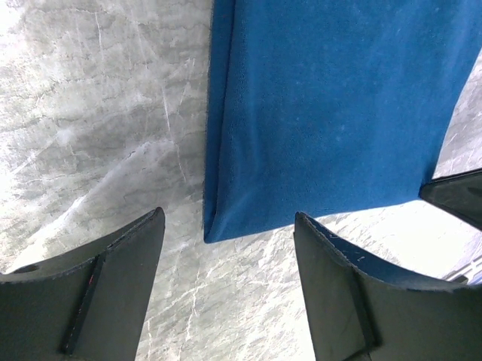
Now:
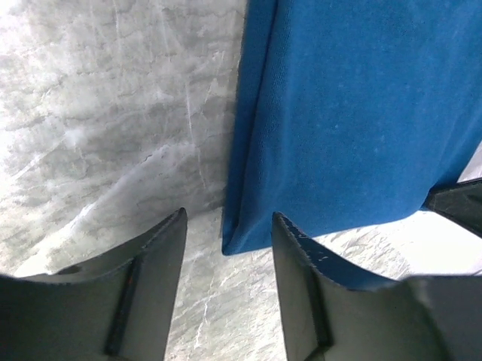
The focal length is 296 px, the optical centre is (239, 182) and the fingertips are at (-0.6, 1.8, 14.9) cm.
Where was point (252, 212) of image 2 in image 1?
[228, 201]
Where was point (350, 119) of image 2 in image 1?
[310, 111]
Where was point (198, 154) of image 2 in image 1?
[177, 150]
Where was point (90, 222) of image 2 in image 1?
[81, 214]
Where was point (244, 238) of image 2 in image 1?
[222, 226]
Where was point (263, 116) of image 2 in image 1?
[231, 113]
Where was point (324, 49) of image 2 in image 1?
[280, 51]
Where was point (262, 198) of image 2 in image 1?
[236, 188]
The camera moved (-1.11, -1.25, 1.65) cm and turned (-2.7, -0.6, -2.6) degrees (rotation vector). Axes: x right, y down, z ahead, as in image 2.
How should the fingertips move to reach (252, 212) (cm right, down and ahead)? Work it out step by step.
Same point in image 1: (228, 201)
Lens distortion: small
Without the rotation = (228, 201) rotated by (2.7, 0.6, 2.6) degrees = (231, 187)
Disparity in y = 187 - 212 = -25 px
Pixels from centre = 187 - 182 = 5 px
Depth = (focal length * move down - pixels from centre * move ahead) / disparity = (296 * (-1.25) - 5 * 1.65) / (-25) = (-370 - 8.25) / (-25) = -378.25 / (-25) = 15.1 cm
Right of the camera = (x - centre x) * depth / focal length = (252 - 239) * 15.1 / 296 = 0.7 cm
Down from the camera = (y - centre y) * depth / focal length = (212 - 182) * 15.1 / 296 = 1.5 cm
From the fingertips = (right, down, depth) - fingertips = (0.7, 1.5, 15.1) - (-0.6, 1.8, 14.9) = (1.3, -0.3, 0.2) cm
If I closed now, would that point be between the fingertips? yes
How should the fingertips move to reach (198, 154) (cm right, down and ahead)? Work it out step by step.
Same point in image 1: (177, 150)
Lens distortion: small
Without the rotation = (177, 150) rotated by (2.7, 0.6, 2.6) degrees = (182, 133)
Disparity in y = 133 - 154 = -21 px
Pixels from centre = 133 - 182 = -49 px
Depth = (focal length * move down - pixels from centre * move ahead) / disparity = (296 * (-1.25) - (-49) * 1.65) / (-21) = (-370 - (-80.85)) / (-21) = -289.15 / (-21) = 13.8 cm
Right of the camera = (x - centre x) * depth / focal length = (198 - 239) * 13.8 / 296 = -1.9 cm
Down from the camera = (y - centre y) * depth / focal length = (154 - 182) * 13.8 / 296 = -1.3 cm
From the fingertips = (right, down, depth) - fingertips = (-1.9, -1.3, 13.8) - (-0.6, 1.8, 14.9) = (-1.3, -3.1, -1.1) cm
If I closed now, would that point be between the fingertips? no
